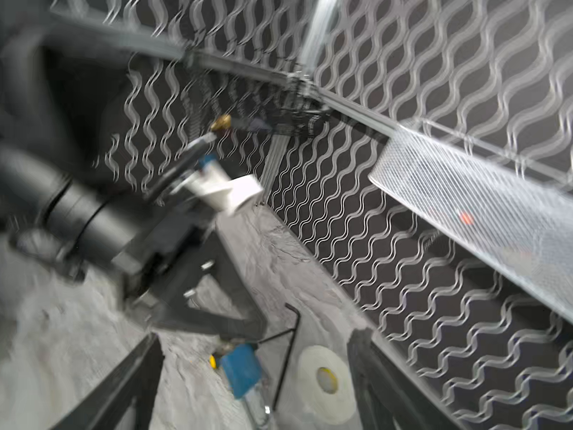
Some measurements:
is the tape roll at 323,380 behind the point at 24,121 depth-wise
Answer yes or no.
Yes.
Is it the point at 7,405 or the thin black bar at 287,357 that's farther from the camera?
Between the point at 7,405 and the thin black bar at 287,357, the greater distance from the camera belongs to the thin black bar at 287,357.
Give me the direct distance from the tape roll at 323,380 to the thin black bar at 287,357. Give it in inches. Round it.
A straight line from the tape roll at 323,380 to the thin black bar at 287,357 would be 3 inches long.
Tell me: the point at 340,124 or the point at 258,19, which is nearer the camera?
In this photo, of the point at 340,124 and the point at 258,19, the one closer to the camera is the point at 258,19.
What is the direct line distance between the point at 7,405 and the point at 290,261, in inches? Round it.
As the crow flies, the point at 7,405 to the point at 290,261 is 23 inches.
Estimate the real-world distance between the point at 1,173 and the point at 258,19. Give it in inches. Round it.
The straight-line distance between the point at 1,173 and the point at 258,19 is 24 inches.
Of the point at 492,333 and the point at 1,173, is the latter farther from the camera? Answer yes or no.
No.
